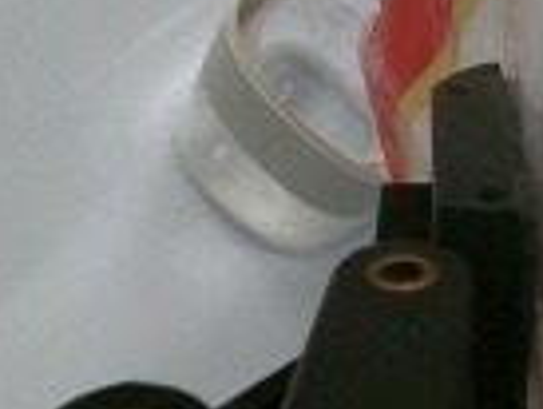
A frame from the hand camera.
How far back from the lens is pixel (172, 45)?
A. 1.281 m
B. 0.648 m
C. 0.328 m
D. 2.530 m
C
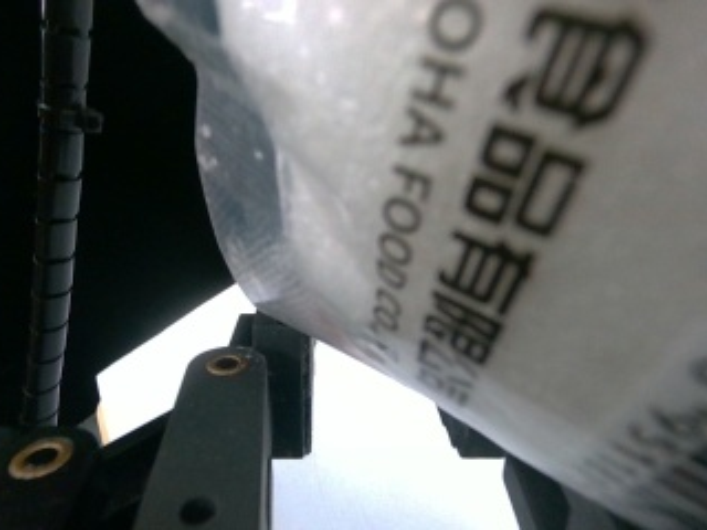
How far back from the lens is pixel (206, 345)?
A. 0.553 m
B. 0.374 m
B
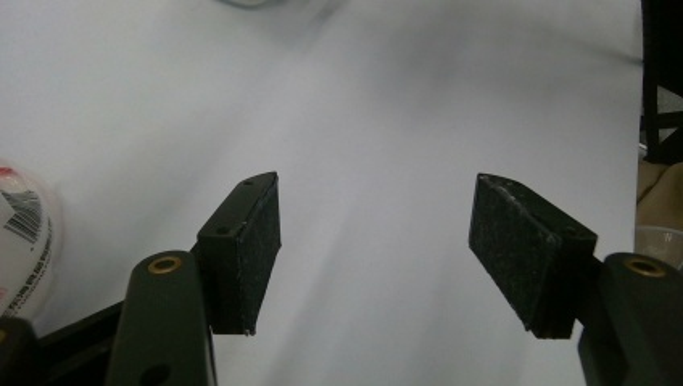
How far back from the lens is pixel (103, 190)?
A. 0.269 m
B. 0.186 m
B
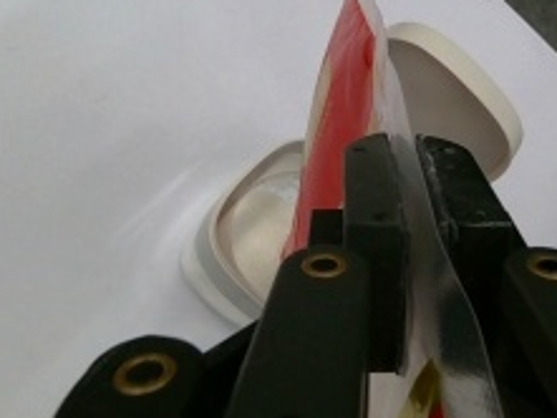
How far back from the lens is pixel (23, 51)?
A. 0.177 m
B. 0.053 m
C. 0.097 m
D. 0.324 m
D
